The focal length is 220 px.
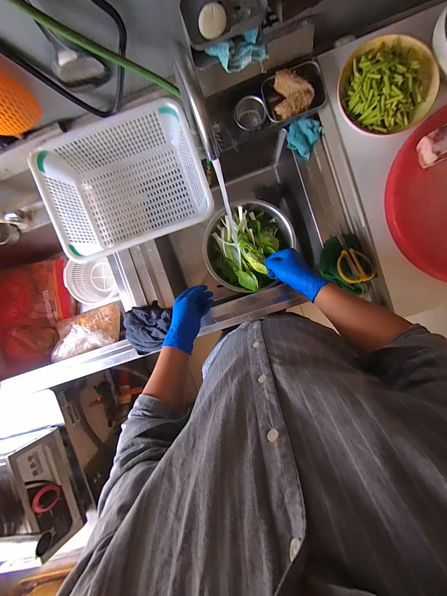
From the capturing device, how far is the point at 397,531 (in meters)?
0.131

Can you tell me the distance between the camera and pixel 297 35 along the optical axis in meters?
0.491

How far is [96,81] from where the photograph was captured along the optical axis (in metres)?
0.468

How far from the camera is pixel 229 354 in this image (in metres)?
0.381

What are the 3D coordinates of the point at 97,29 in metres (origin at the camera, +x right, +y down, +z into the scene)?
(-0.211, -0.449, 0.375)

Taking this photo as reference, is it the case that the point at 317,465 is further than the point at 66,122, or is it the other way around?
the point at 66,122

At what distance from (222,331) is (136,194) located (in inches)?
18.45

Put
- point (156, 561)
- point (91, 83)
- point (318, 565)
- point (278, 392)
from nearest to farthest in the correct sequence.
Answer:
point (318, 565), point (156, 561), point (278, 392), point (91, 83)

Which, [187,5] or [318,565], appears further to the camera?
[187,5]

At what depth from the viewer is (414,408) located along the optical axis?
193 millimetres

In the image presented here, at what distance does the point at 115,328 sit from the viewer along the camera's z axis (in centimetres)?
83.5

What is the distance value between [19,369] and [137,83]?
3.511 feet

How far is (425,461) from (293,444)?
0.089 metres

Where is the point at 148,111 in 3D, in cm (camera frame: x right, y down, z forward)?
(-17.9, -44.6, 53.5)

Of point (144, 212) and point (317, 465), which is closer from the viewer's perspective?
point (317, 465)

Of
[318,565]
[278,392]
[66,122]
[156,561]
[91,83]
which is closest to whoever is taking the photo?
[318,565]

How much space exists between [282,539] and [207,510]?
57 mm

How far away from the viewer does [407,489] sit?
0.469 feet

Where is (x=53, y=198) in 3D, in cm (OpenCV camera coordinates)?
(-42.0, -24.6, 55.3)

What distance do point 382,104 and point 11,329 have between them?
4.287 feet

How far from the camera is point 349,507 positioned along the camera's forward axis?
14.7 cm

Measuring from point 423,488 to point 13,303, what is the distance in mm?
1142

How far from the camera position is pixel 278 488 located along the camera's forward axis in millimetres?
170
